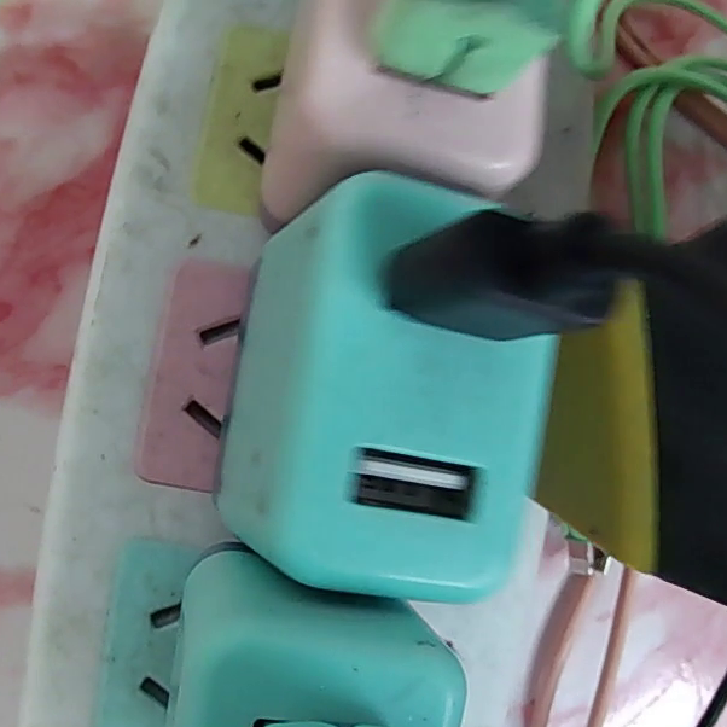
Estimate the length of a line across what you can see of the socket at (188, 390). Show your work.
Actual size ≈ 3.3 cm
Edge pixels: (171, 485), (212, 262)
Size in pixels = √((212 - 171)² + (485 - 262)²) = 227 px
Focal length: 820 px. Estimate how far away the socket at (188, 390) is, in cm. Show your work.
Distance from the camera = focal length · actual size / size in pixels = 820 · 3.3 / 227 = 11.9 cm
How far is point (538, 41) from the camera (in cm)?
6.5
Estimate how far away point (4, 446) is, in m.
0.145
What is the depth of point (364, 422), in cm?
7.5
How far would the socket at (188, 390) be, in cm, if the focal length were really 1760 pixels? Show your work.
Distance from the camera = focal length · actual size / size in pixels = 1760 · 3.3 / 227 = 25.6 cm
